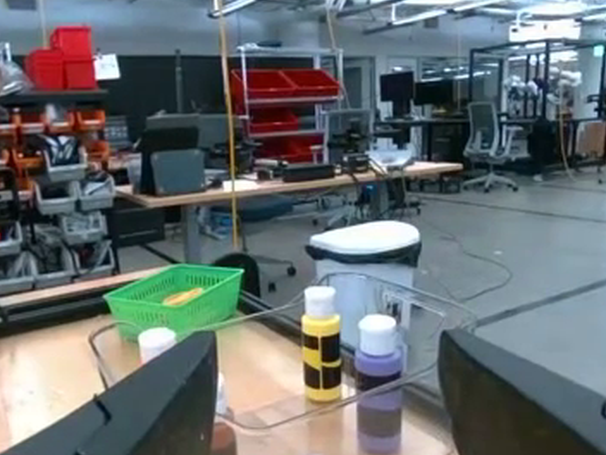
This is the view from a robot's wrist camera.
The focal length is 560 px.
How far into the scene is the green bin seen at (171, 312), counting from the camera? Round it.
0.6 metres.
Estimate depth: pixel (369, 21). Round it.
5.9 metres.
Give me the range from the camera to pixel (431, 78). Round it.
6.1 metres.
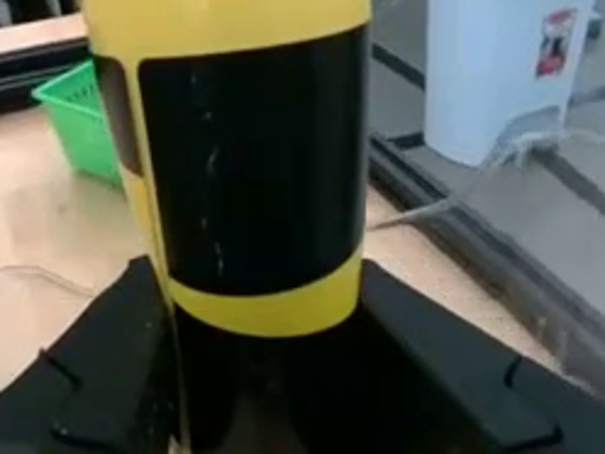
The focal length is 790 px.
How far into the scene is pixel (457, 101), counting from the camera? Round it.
2.0 metres.
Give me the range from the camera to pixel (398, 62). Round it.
2.5 metres.
